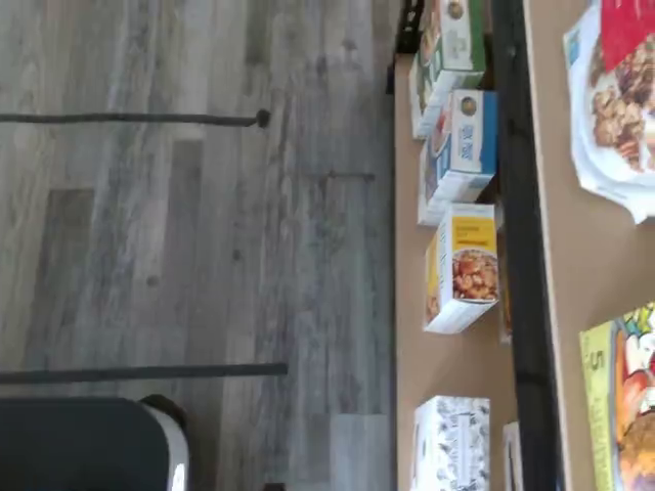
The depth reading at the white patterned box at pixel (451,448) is 723 mm.
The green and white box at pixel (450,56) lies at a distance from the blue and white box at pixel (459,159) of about 150 mm.
